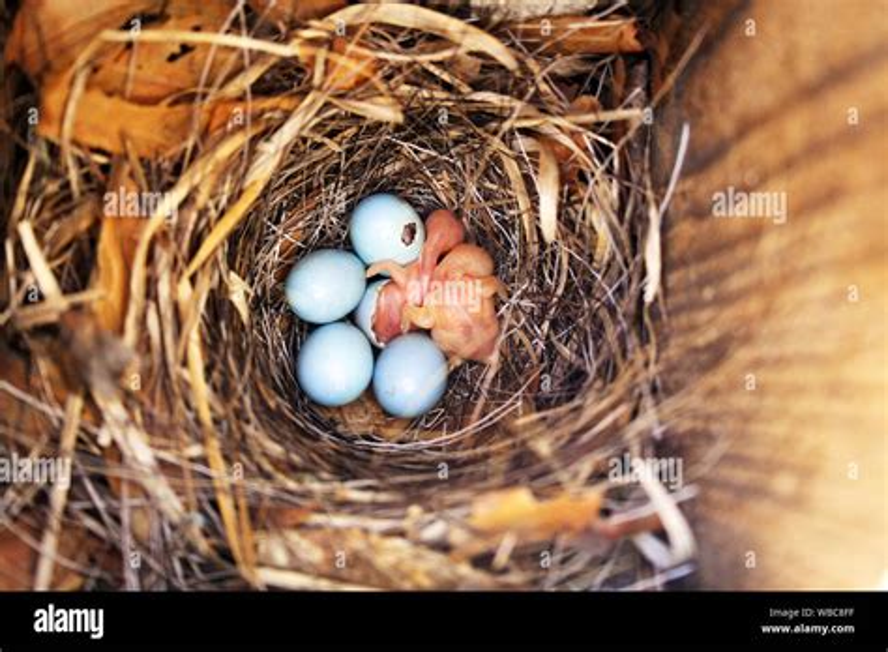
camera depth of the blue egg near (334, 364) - 30.5 centimeters
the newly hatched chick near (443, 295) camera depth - 31.1 centimeters
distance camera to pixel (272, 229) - 31.7 centimeters
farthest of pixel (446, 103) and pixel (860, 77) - Pixel (446, 103)
